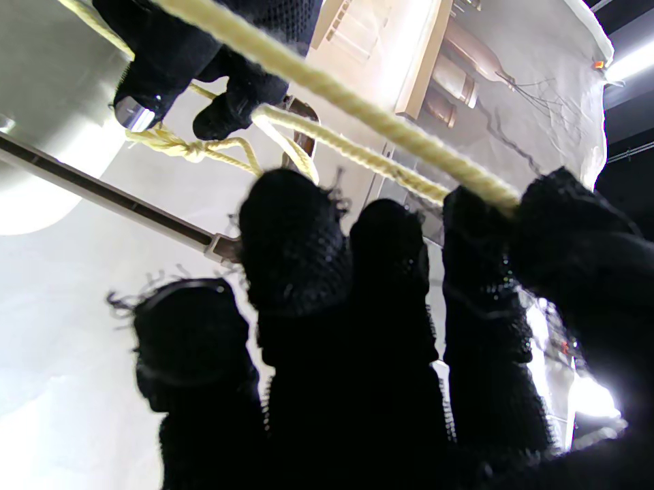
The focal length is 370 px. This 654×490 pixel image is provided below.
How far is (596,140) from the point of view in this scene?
2.668 ft

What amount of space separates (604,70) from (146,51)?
1120 mm

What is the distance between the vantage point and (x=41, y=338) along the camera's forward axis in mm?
430

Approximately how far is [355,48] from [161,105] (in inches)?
20.98

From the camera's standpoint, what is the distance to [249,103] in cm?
20.9

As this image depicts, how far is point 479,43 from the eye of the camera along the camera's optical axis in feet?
2.41

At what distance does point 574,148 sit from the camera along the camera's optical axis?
0.78 meters

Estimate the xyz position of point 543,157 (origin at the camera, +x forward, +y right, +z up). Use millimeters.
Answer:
(732, 451, 183)

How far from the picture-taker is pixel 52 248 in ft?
1.44

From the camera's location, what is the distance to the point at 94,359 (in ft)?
1.47

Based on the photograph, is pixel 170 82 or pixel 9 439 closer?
pixel 170 82

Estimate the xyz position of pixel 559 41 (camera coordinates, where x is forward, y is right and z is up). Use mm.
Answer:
(824, 548, 480)

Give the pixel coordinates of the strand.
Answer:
(357, 109)

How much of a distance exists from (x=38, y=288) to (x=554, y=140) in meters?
0.90

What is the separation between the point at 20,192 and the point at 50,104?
0.160 feet

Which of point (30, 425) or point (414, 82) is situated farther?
point (414, 82)

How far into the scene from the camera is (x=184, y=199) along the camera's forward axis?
0.47 meters
